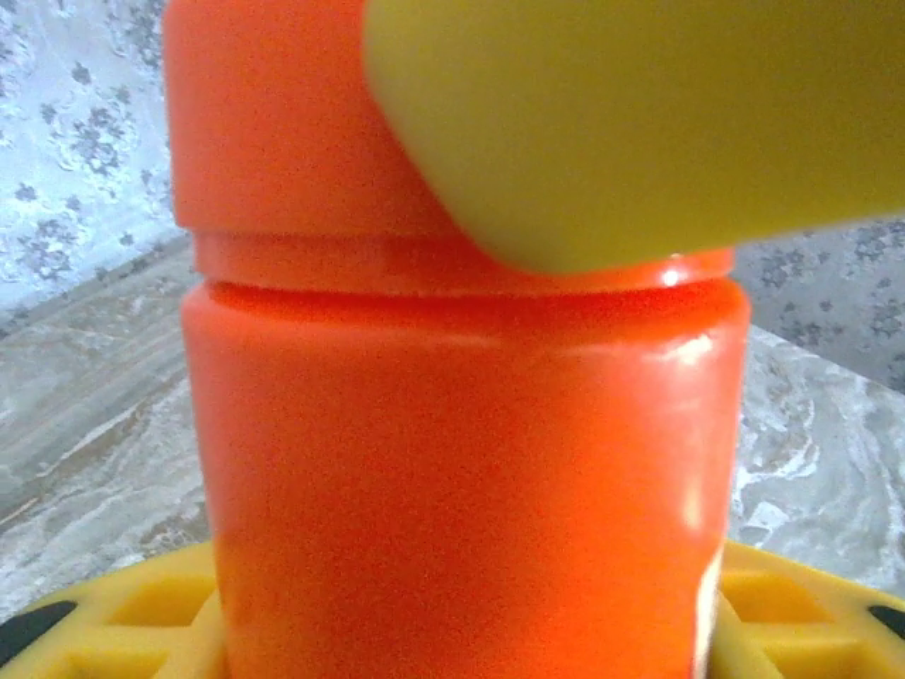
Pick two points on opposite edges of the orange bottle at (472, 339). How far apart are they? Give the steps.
True span ≈ 5.3 cm
Edges: (185, 339), (745, 339)
Span in pixels = 745 - 185 = 560 px
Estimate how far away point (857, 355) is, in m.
0.593
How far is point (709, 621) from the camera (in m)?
0.058
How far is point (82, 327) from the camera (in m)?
0.396
